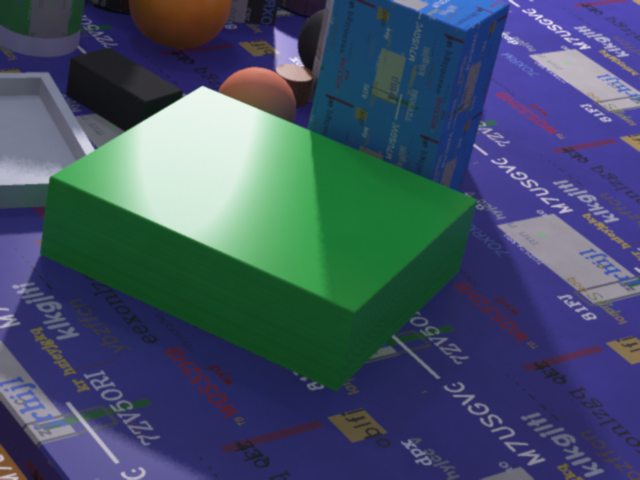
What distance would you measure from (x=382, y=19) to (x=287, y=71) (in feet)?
0.68

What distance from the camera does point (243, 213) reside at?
3.470ft

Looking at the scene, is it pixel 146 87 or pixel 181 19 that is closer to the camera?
pixel 146 87

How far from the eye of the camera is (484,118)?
136.4 centimetres

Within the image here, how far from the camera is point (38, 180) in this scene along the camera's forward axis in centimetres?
112.3

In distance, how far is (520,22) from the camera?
1545 millimetres

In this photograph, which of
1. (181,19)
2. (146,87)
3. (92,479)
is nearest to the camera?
(92,479)

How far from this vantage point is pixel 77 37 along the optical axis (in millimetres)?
1330

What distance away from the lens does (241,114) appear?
3.834 ft

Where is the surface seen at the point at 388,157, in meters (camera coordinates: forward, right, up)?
(1.156, 0.044, 0.053)

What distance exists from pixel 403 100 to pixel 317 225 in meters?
0.12

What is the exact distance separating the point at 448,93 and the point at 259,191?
13.7 centimetres

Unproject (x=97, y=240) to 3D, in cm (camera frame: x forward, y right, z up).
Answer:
(105.5, -13.1, 0.0)

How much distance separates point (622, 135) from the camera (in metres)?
1.39

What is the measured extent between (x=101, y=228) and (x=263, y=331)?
0.12 metres

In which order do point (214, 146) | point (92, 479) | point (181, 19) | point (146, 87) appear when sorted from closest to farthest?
point (92, 479)
point (214, 146)
point (146, 87)
point (181, 19)

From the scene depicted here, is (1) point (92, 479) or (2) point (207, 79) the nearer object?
(1) point (92, 479)

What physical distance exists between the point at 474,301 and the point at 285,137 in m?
0.16

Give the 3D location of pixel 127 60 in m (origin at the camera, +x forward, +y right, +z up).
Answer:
(1.263, -0.136, 0.127)

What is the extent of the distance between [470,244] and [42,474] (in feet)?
1.25

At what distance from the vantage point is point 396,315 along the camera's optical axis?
41.92 inches

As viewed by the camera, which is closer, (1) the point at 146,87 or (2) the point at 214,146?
(2) the point at 214,146

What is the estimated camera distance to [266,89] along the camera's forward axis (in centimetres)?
121.6
